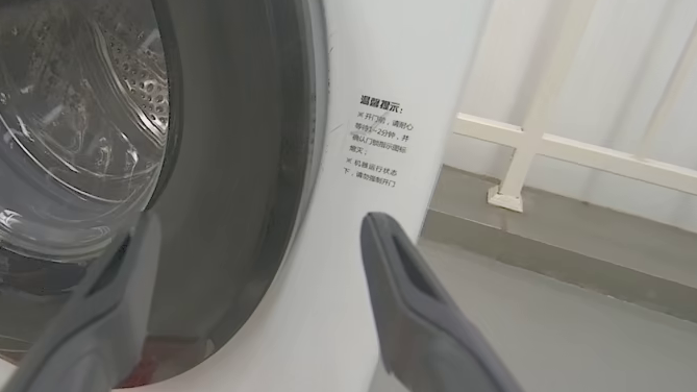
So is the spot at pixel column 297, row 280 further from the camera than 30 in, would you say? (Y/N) N.
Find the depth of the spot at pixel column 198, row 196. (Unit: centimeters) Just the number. 28.2
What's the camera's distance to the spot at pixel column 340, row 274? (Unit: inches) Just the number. 12.6
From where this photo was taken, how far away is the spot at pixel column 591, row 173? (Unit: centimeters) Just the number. 133.1
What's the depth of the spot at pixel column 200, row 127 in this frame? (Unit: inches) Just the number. 10.4
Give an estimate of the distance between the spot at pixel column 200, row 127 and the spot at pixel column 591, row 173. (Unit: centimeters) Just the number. 124.4
